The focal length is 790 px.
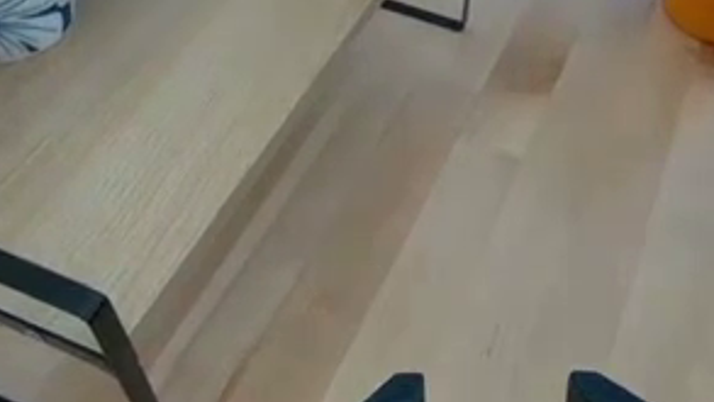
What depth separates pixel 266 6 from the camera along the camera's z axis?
1.336 feet

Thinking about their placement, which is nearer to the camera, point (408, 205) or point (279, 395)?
point (279, 395)

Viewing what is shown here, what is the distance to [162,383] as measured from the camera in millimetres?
433

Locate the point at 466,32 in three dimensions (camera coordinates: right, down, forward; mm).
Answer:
(87, -130, 623)

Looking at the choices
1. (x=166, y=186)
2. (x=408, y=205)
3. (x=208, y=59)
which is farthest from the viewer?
(x=408, y=205)

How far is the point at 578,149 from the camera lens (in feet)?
1.796

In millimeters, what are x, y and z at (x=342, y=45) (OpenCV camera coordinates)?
(-6, -75, 394)

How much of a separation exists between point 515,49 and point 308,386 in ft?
1.048

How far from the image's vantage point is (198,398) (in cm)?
42.8

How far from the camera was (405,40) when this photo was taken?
0.617 meters

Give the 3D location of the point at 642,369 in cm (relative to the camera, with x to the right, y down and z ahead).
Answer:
(16.5, 9.7, 43.8)

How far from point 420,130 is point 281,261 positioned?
144mm

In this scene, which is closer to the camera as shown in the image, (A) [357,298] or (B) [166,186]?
(B) [166,186]

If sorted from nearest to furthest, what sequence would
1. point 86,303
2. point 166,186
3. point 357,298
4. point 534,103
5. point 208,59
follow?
point 86,303
point 166,186
point 208,59
point 357,298
point 534,103

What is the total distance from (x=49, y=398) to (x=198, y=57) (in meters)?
0.200

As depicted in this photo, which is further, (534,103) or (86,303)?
(534,103)

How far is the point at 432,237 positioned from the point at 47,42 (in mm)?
243

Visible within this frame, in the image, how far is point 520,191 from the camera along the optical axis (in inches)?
20.56

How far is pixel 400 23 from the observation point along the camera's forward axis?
630 mm

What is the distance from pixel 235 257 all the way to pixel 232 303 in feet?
0.109

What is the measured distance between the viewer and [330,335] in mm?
453

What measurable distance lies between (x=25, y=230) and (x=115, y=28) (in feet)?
0.398

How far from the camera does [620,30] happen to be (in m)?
0.630
